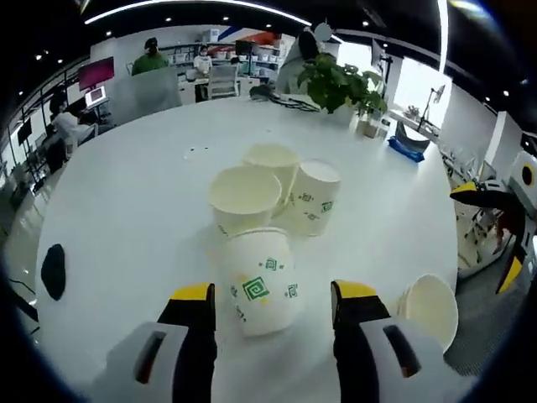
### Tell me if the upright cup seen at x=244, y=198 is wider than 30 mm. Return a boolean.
True

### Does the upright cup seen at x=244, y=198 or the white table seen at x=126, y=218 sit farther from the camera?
white table

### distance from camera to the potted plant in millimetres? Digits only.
493

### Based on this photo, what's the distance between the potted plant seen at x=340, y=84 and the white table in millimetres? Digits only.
702

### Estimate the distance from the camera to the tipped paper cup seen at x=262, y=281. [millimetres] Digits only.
119

